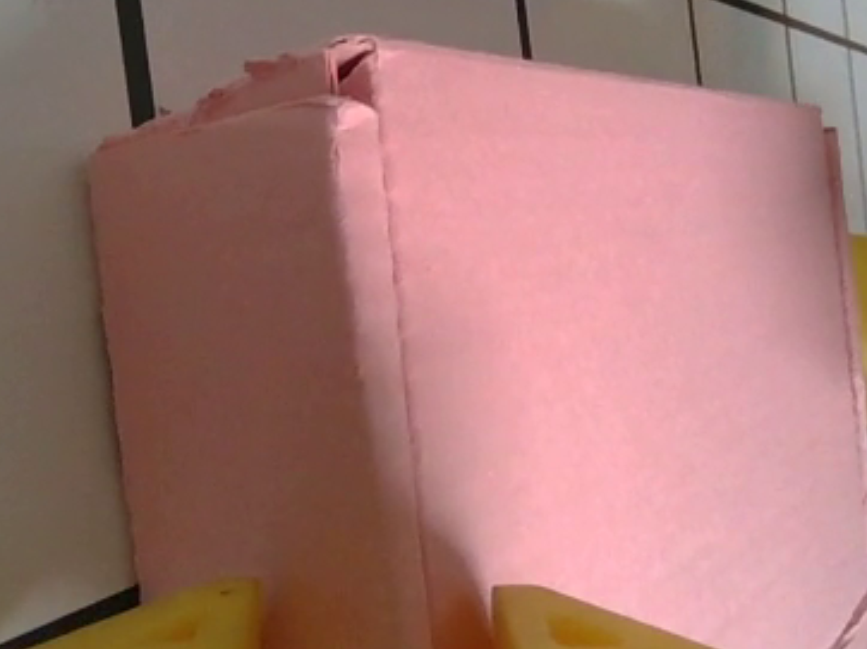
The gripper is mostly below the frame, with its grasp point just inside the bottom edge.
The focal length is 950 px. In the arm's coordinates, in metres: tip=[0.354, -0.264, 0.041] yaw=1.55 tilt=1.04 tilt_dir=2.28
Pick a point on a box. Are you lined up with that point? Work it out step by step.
Box: pixel (556, 329)
Going straight down, the gripper lands at: (373, 630)
Offset right in the image ≈ 0.020 m
Offset up in the image ≈ 0.031 m
Image right, in the arm's axes = (cos(yaw), sin(yaw)) = (cos(1.55), sin(1.55)) = (0.021, 1.000)
Image up, in the arm's axes = (-sin(yaw), cos(yaw)) = (-1.000, 0.021)
Move = offset right × image right + offset up × image up = 0.020 × (0.021, 1.000) + 0.031 × (-1.000, 0.021) = (-0.031, 0.021) m
New position = tip + move = (0.354, -0.264) + (-0.031, 0.021) = (0.323, -0.243) m
Distance to move = √((-0.031)² + 0.021²) = 0.037 m
Lined up (within 0.02 m)? 0.037 ≥ 0.02, so no
